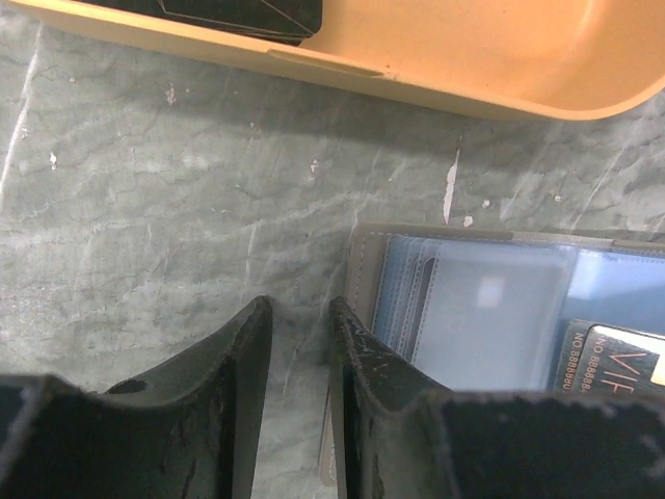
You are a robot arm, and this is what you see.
**Question:** How big is the depth gap between pixel column 441, row 152 and pixel column 160, row 61, in cm? Leave out the unit.
**Answer:** 2.7

